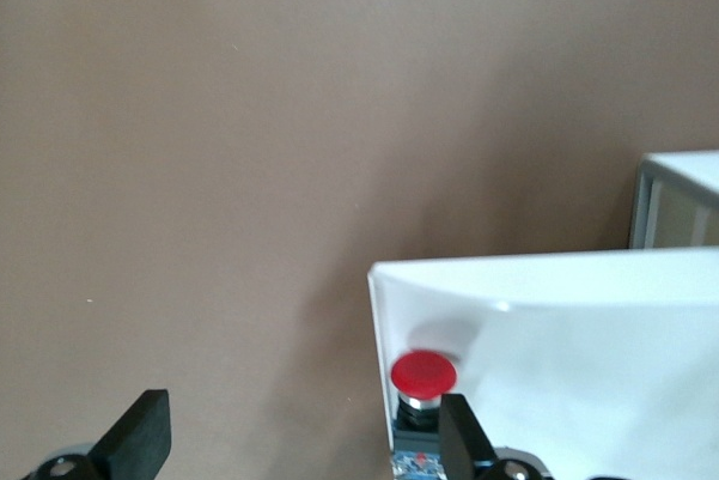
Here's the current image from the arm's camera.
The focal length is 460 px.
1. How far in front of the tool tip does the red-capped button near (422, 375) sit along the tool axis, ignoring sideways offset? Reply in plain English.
Projected onto the approach axis, the distance from the fingertips to the red-capped button near (422, 375) comes to 8.8 cm.
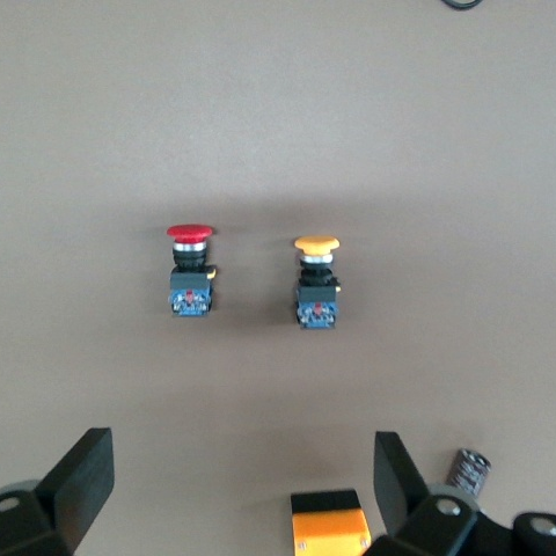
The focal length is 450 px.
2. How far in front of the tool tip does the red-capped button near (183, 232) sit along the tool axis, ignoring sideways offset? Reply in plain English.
Projected onto the approach axis, the distance from the fingertips to the red-capped button near (183, 232) comes to 22.6 cm.
